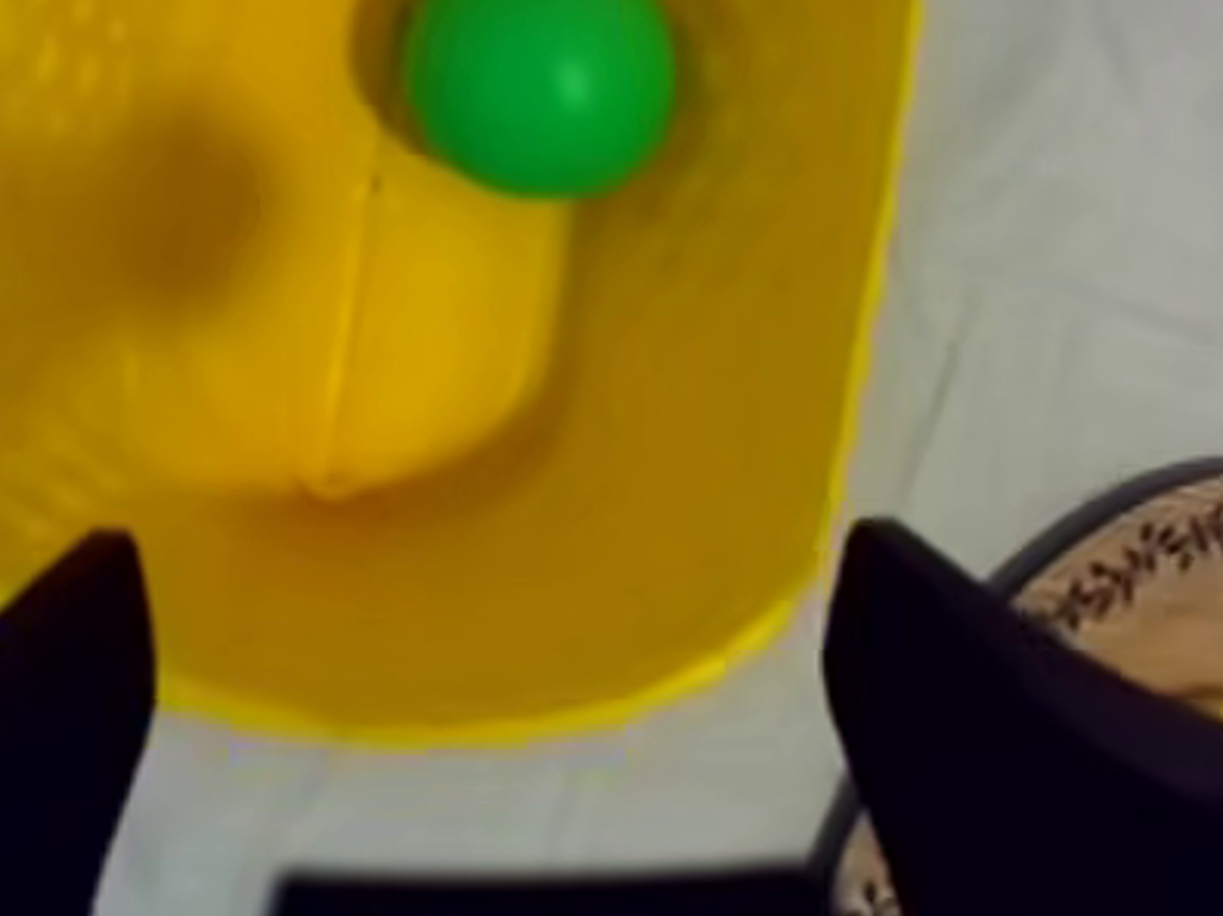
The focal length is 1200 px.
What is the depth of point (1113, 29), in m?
0.359
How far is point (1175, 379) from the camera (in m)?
0.373
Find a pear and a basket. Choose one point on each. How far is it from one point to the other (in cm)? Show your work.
Pear: at (537, 47), depth ≈ 26.3 cm
Basket: at (57, 224), depth ≈ 26.7 cm
Offset across the image ≈ 11.8 cm
Depth offset = 26.7 − 26.3 = 0.4 cm
Total distance = √(offset across the image² + depth offset²) = √(11.8² + 0.4²) = 11.8 cm
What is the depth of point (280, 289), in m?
0.319
